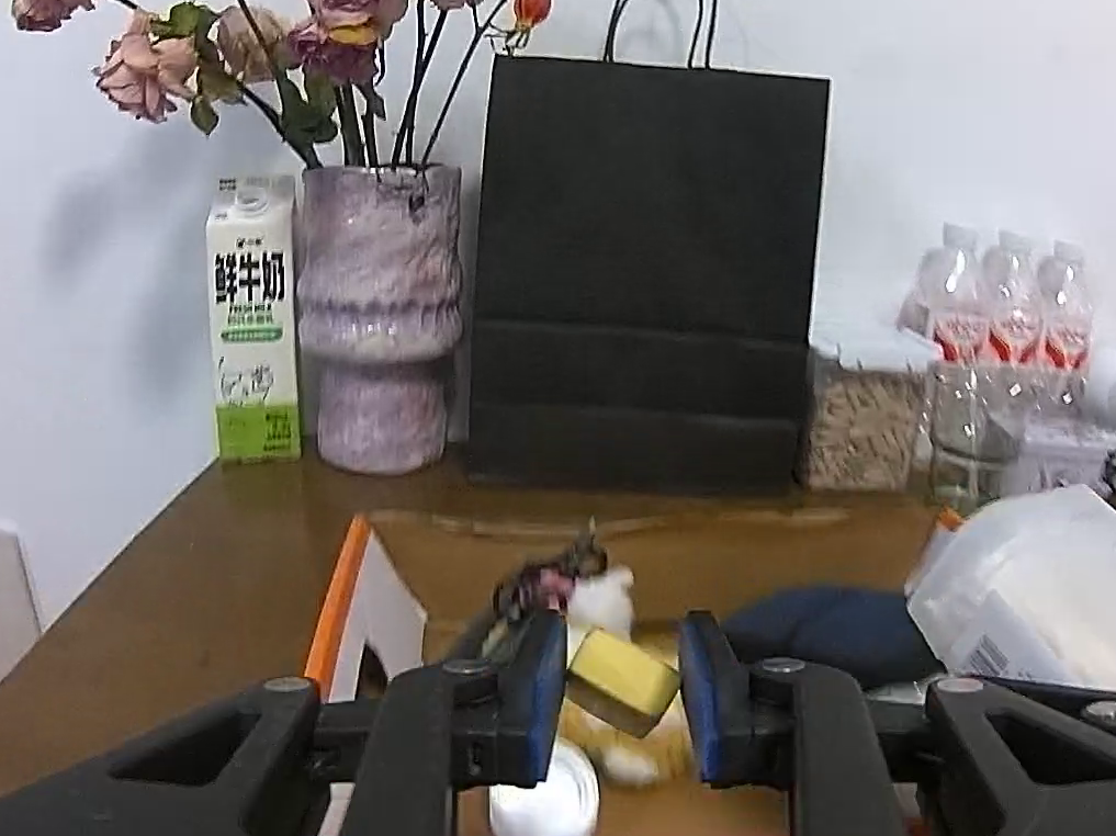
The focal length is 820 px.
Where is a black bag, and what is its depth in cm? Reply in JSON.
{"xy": [646, 201], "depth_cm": 58.4}
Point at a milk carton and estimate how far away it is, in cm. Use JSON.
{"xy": [250, 211], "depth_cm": 58.6}
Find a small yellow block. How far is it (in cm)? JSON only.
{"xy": [610, 666], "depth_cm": 14.7}
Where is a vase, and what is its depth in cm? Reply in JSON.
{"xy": [379, 236], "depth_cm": 56.6}
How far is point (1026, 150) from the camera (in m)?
0.68
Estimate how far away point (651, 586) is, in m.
0.44
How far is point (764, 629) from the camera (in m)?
0.39
